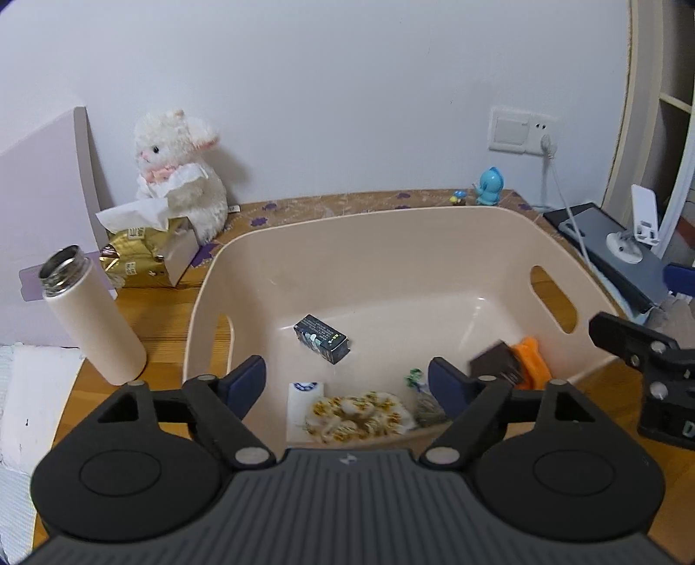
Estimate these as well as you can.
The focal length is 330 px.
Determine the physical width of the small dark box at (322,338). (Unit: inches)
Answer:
1.2 inches.
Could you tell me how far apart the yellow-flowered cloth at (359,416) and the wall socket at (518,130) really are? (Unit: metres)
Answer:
0.606 metres.
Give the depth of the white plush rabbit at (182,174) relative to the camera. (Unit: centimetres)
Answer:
42.8 centimetres.
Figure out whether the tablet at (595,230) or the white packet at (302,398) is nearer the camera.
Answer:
The white packet.
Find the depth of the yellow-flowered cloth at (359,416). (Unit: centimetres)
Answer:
24.4 centimetres.
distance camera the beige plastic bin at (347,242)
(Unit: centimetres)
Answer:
30.7 centimetres.
